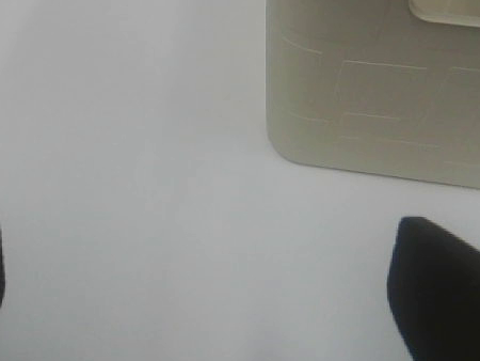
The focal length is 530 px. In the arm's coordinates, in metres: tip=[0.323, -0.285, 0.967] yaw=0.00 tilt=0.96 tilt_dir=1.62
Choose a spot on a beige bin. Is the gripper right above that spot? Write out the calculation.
Beige bin: at (388, 92)
Going straight down, the gripper lands: below the picture
Gap right in the picture: about 0.108 m
Gap up in the picture: about 0.146 m
Picture right, in the arm's axes = (cos(yaw), sin(yaw)) = (cos(0.00), sin(0.00)) = (1.000, 0.000)
Picture up, in the arm's axes = (-sin(yaw), cos(yaw)) = (0.000, 1.000)
Move = gap right * picture right + gap up * picture up = 0.108 * (1.000, 0.000) + 0.146 * (0.000, 1.000) = (0.108, 0.146) m
New position = tip + move = (0.323, -0.285) + (0.108, 0.146) = (0.431, -0.139) m
Distance to move = sqrt(0.108^2 + 0.146^2) = 0.182 m
Lined up (within 0.02 m)? 0.182 >= 0.02, so no
